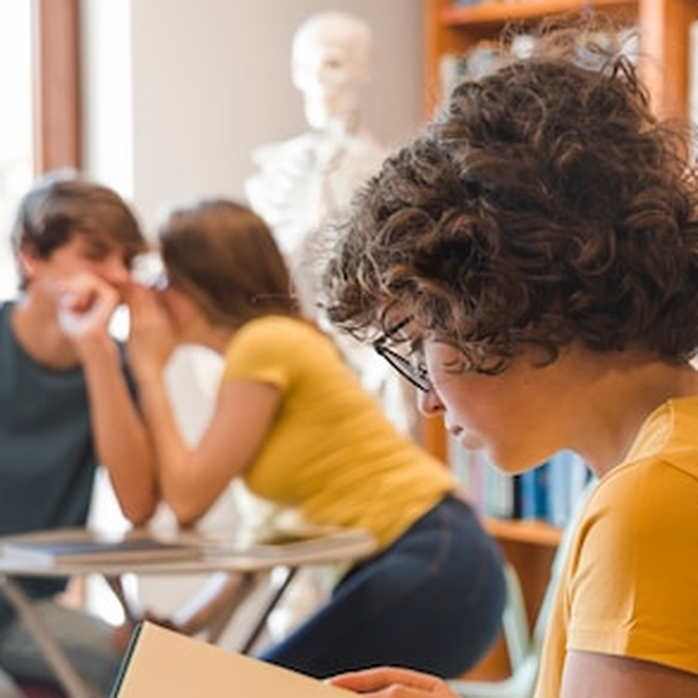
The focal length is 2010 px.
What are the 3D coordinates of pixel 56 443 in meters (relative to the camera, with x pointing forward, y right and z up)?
(3.49, -0.51, -0.16)

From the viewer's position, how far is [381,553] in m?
3.19

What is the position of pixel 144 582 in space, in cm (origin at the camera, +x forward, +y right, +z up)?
(454, -47, -53)

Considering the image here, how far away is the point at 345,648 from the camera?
10.2 feet

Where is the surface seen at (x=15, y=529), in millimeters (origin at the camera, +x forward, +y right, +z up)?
(3475, -581, -314)

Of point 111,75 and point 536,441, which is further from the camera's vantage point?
point 111,75

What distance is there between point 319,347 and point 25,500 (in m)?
0.63

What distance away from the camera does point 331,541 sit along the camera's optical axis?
9.84ft

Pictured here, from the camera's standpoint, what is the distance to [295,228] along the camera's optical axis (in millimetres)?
4376

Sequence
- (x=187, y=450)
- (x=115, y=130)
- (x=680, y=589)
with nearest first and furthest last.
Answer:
1. (x=680, y=589)
2. (x=187, y=450)
3. (x=115, y=130)

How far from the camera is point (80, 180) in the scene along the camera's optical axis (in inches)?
132

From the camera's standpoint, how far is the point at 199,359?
430cm

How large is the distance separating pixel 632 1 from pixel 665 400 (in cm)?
337

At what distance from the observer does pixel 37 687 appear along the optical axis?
11.1 ft

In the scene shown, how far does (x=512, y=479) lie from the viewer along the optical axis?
4666mm

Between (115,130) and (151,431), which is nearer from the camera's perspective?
(151,431)

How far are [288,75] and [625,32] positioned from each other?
3.27 metres

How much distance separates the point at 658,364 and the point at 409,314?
0.18 meters

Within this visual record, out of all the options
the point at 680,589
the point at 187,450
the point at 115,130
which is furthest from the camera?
the point at 115,130

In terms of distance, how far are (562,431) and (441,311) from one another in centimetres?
13

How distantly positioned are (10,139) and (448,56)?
42.9 inches

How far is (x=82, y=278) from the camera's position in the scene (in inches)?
129

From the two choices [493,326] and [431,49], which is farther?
[431,49]
